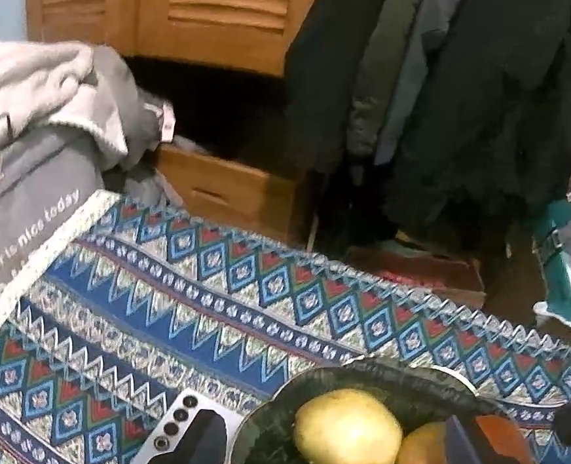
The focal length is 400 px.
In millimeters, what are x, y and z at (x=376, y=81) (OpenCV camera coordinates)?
(119, -214, 526)

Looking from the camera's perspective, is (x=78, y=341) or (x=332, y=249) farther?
(x=332, y=249)

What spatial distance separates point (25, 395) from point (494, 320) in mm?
464

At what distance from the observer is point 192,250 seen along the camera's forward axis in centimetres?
40.2

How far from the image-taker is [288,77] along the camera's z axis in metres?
0.585

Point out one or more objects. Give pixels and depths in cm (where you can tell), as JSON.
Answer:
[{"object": "white phone", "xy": [169, 440]}, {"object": "yellow-green fruit", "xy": [346, 436], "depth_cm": 24.3}, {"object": "dark green bowl", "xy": [375, 372], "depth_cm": 31.1}, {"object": "big orange", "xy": [506, 440], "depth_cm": 19.1}]

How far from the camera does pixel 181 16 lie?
2.150 feet

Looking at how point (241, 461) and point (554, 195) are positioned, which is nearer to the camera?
point (241, 461)

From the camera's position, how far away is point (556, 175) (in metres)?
0.516

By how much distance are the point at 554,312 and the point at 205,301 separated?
482 millimetres

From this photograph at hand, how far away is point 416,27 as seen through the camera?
45.8 centimetres

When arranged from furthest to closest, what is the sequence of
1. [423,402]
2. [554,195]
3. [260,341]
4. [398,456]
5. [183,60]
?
[183,60]
[554,195]
[260,341]
[423,402]
[398,456]

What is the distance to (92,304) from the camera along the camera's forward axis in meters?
0.348

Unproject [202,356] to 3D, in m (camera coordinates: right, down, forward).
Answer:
(-0.076, 0.107, 0.340)

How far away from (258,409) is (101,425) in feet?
0.451

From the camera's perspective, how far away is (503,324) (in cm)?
37.4

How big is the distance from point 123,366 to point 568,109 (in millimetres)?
646

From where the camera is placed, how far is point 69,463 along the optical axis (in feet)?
0.804
